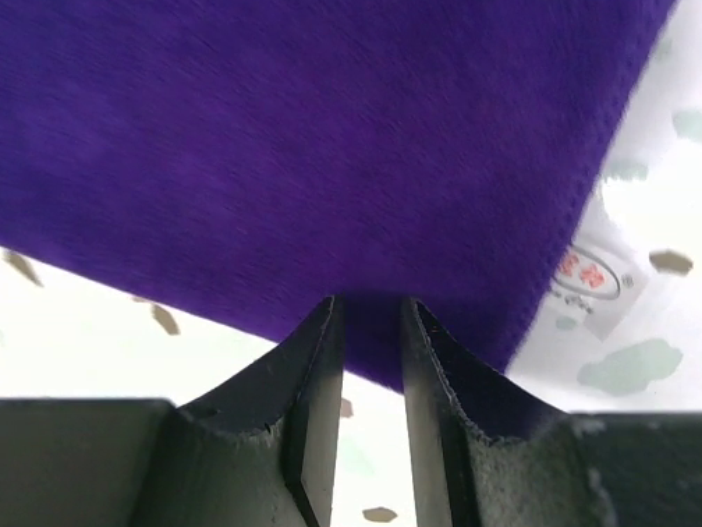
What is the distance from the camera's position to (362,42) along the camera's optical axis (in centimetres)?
13.1

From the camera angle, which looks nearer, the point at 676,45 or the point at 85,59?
the point at 676,45

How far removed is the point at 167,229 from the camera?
0.563 feet

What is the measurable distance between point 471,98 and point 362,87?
0.090ft

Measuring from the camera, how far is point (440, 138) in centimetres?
13.3

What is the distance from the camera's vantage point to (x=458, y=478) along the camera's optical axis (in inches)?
2.47

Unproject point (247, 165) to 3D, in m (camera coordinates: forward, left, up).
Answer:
(0.155, 0.029, 0.028)

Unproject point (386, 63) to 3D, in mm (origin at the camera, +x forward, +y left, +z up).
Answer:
(131, -9, 48)

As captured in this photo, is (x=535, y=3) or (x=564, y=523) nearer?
(x=564, y=523)

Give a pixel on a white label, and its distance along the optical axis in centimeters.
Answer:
(595, 278), 14.4 centimeters

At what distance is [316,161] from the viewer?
147 millimetres

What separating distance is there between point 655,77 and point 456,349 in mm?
78

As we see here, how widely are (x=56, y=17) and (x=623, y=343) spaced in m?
0.18

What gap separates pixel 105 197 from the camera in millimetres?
175

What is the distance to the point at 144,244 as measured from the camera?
177 mm

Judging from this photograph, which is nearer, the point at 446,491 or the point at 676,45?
the point at 446,491

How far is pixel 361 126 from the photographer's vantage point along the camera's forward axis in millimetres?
139

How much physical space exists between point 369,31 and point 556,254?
2.85 inches
